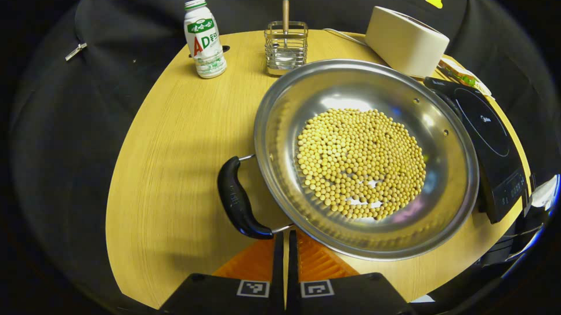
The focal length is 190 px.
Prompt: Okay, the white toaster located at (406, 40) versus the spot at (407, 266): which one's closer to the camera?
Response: spot at (407, 266)

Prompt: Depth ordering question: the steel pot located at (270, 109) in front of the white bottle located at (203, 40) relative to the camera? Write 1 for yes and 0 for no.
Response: 1

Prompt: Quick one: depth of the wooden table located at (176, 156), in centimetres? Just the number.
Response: 24.4

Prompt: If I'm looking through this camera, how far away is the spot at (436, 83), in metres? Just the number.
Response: 0.247

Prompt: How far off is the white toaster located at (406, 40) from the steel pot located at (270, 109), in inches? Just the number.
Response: 14.4

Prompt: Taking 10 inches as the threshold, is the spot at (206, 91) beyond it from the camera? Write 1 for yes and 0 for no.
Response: 1

